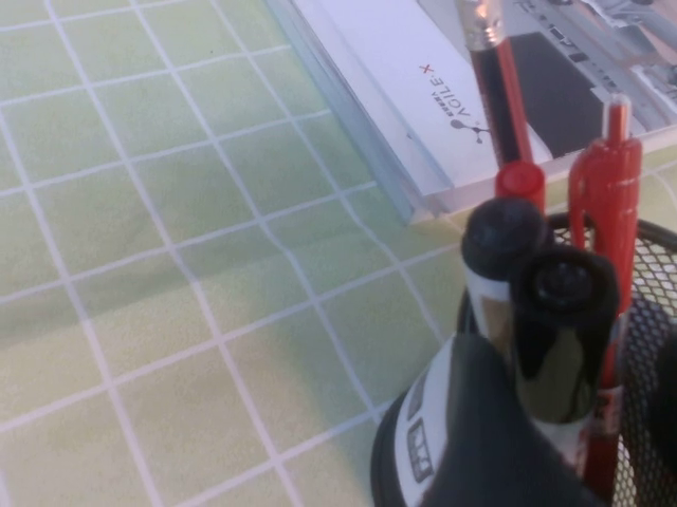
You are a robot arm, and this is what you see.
> Is the surface at <446, 63> less than 0.2 m from the camera? (Y/N)
N
> Of the two, the surface at <365, 435> and the surface at <401, 149>, which one is farther back?
the surface at <401, 149>
> depth check: the surface at <104, 230> beyond the surface at <176, 466>? (Y/N)
Y
> I need to know: is the surface at <600, 440> nearer the camera than the surface at <101, 221> is? (Y/N)
Y
> What's the spatial distance between the surface at <176, 466> and the surface at <600, 440>?
~0.130 m
